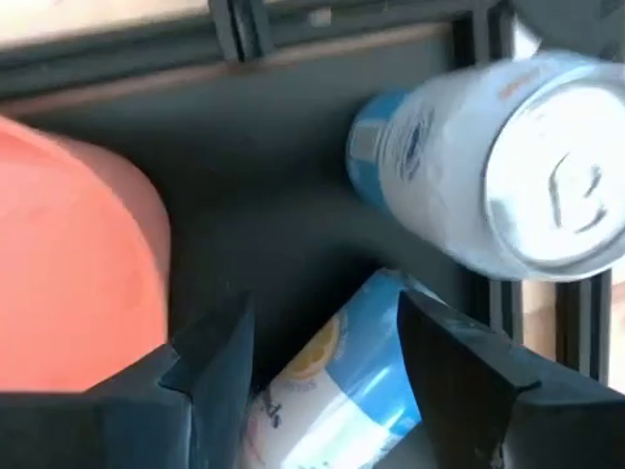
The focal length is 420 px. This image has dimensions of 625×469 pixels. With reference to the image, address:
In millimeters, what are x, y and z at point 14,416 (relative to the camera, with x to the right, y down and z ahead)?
(-25, 15, 33)

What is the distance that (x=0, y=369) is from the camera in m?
0.20

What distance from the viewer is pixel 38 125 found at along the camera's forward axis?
190 mm

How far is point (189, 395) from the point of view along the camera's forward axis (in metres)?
0.06

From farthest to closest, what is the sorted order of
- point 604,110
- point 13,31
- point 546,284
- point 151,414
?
1. point 546,284
2. point 13,31
3. point 604,110
4. point 151,414

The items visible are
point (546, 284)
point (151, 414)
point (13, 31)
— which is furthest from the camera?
point (546, 284)

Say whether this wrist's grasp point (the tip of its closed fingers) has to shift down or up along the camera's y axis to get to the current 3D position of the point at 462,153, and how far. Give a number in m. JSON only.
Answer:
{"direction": "up", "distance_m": 0.040}

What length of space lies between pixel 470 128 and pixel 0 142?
19.3 centimetres

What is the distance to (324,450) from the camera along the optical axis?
19.0 cm

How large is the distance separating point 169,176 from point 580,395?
7.58 inches

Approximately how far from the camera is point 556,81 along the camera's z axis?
0.343 ft

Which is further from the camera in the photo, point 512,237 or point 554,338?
point 554,338

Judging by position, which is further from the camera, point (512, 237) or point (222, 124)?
point (222, 124)

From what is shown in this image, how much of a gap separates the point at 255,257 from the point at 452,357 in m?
0.16

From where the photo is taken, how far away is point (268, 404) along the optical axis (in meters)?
0.21

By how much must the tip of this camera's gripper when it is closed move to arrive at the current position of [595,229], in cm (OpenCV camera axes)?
(7.5, -2.0, 1.2)

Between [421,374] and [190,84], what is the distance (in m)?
0.17

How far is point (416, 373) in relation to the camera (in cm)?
9.3

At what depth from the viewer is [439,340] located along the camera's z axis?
0.269ft

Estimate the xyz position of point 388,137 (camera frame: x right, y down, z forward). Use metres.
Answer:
(0.028, -0.036, 0.160)

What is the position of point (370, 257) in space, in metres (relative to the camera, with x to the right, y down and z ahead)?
(0.032, 0.013, 0.238)

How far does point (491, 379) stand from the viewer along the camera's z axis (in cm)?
6.6

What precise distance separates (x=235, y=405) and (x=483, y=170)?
0.08 metres

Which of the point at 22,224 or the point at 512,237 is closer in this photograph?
the point at 512,237

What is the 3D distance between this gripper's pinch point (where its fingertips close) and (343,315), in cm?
10.7

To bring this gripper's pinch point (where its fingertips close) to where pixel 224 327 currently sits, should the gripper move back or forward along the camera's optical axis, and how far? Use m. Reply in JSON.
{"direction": "back", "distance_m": 0.030}

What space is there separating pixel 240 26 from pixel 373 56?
69 millimetres
